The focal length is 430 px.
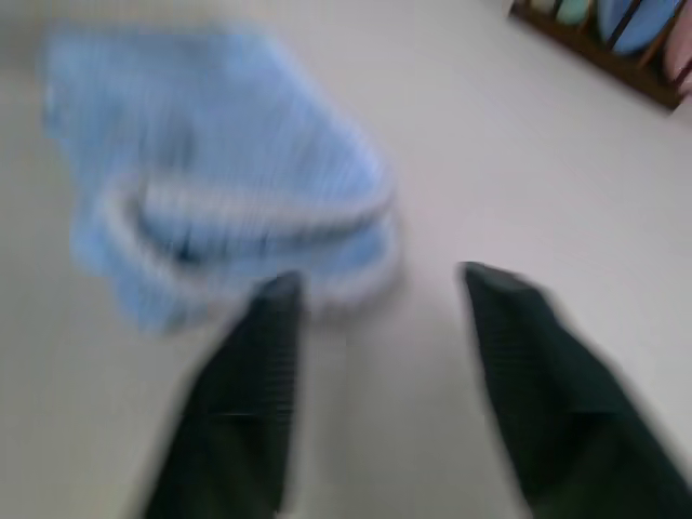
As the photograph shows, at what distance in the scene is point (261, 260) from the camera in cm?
13.7

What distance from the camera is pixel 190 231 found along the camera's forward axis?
13.2 centimetres

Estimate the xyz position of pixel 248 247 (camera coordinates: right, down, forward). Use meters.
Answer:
(-0.029, -0.004, 0.136)

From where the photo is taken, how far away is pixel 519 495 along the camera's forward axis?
72 mm

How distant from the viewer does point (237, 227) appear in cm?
13.5

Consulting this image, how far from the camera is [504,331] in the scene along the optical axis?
0.079 metres

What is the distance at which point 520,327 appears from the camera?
73mm

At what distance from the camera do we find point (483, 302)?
0.088 metres

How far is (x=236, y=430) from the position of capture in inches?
2.44

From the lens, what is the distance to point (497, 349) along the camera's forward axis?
8.1 cm
